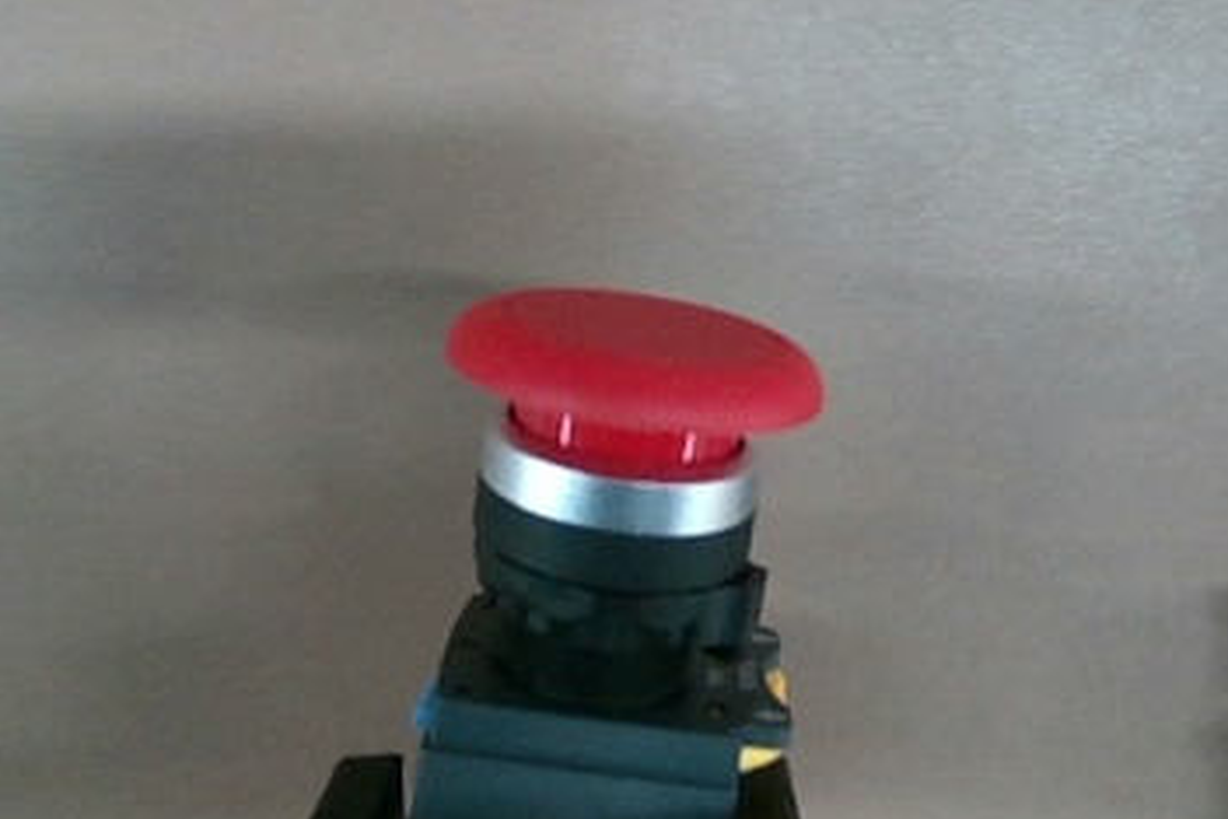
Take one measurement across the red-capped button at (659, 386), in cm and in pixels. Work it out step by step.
True size ≈ 3.5 cm
Edges: (460, 368), (819, 401)
Size in pixels = sqrt((819 - 460)^2 + (401 - 368)^2) = 361 px
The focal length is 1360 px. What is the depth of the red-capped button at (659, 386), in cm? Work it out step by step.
Distance = focal length * true size / size in pixels = 1360 * 3.5 / 361 = 13.2 cm
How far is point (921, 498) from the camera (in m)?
0.210
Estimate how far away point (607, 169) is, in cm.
20.4
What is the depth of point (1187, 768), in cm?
21.5
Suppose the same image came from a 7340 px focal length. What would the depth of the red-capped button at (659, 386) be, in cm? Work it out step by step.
Distance = focal length * true size / size in pixels = 7340 * 3.5 / 361 = 71.2 cm
